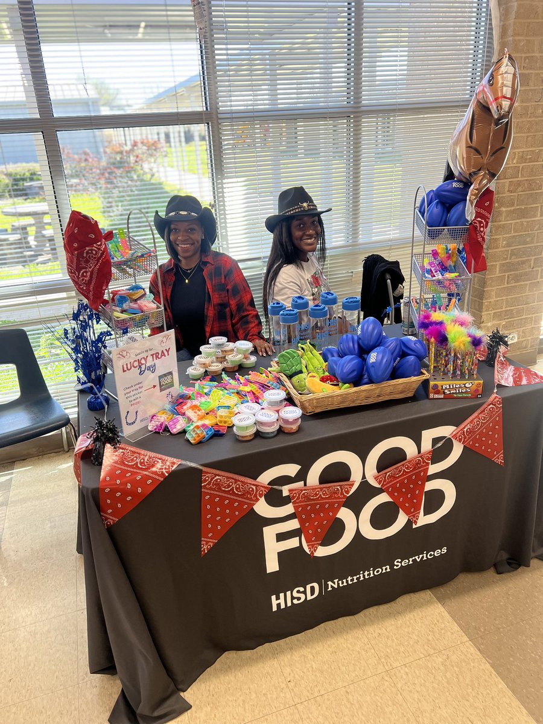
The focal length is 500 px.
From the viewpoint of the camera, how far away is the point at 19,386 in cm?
283

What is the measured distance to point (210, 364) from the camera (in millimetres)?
2002

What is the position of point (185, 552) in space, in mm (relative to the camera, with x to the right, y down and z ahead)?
(-262, 580, 1530)

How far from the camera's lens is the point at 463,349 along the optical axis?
1717 millimetres

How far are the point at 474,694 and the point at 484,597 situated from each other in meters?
0.41

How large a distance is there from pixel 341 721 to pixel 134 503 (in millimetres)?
920

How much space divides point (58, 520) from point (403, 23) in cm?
359

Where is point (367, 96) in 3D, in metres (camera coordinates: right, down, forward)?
(0.63, -1.73, 3.28)

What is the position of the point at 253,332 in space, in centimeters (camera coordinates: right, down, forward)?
(-10, -16, 268)

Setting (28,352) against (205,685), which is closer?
(205,685)

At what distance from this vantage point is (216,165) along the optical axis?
3.10 metres

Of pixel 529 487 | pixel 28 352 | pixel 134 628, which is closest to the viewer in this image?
pixel 134 628

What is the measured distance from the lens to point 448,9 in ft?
10.7

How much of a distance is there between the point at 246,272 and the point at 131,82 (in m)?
1.28

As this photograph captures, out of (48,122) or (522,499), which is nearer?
(522,499)

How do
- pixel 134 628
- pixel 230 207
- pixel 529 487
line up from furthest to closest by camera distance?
pixel 230 207, pixel 529 487, pixel 134 628

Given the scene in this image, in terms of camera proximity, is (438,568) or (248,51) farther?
(248,51)

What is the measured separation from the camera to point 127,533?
1.44 m

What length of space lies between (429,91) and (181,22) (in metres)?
1.70

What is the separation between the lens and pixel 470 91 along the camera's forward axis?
352 centimetres

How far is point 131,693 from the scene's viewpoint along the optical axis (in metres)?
1.54

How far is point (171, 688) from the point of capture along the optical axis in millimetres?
1589

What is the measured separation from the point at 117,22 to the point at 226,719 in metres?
3.19
